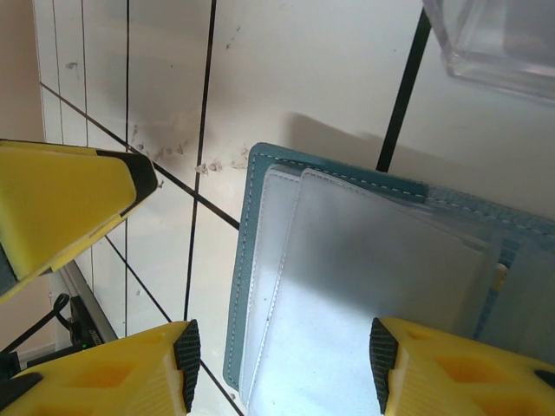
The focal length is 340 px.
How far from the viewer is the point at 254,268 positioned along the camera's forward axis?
0.120m

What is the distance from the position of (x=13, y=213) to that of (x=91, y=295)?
14.13 inches

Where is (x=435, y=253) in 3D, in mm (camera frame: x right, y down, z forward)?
(38, 10, 81)

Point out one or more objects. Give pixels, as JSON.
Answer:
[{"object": "clear box", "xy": [494, 44]}]

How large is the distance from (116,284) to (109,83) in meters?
0.177

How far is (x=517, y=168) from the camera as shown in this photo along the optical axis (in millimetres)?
75

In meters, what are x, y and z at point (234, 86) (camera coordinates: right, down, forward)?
(-0.018, -0.053, 0.146)

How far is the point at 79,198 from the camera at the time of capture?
0.326ft

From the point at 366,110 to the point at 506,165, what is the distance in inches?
1.59

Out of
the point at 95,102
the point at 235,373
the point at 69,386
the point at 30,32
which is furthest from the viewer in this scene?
the point at 30,32

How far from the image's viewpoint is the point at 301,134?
0.121 metres

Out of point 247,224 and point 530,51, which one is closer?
point 530,51

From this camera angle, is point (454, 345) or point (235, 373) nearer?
point (454, 345)

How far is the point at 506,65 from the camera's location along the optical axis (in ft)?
0.236

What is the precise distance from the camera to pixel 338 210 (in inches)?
3.73

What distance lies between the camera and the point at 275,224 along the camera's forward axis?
4.34 inches

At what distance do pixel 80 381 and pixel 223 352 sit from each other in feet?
0.423

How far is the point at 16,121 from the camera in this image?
50.1 cm
